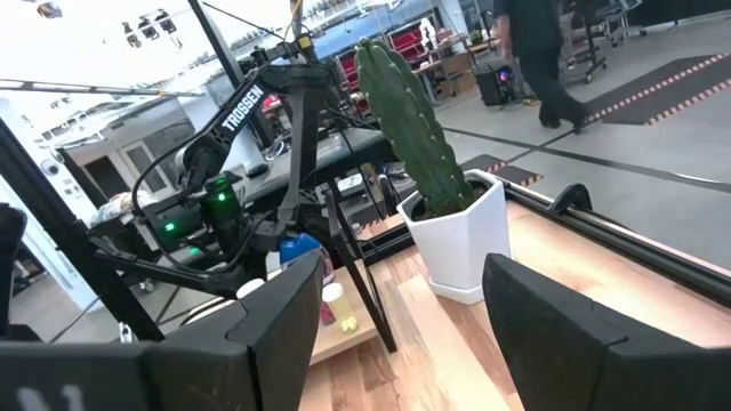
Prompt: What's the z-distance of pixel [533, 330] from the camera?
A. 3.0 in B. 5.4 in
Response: A.

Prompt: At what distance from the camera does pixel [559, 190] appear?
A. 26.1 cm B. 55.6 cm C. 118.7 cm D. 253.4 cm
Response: D.

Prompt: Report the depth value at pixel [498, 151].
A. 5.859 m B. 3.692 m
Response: B.

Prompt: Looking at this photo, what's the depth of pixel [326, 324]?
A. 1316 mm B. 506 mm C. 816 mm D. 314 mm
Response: B.

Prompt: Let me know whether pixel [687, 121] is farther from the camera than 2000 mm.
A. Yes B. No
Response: A.

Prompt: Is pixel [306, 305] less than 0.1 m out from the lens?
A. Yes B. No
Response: A.

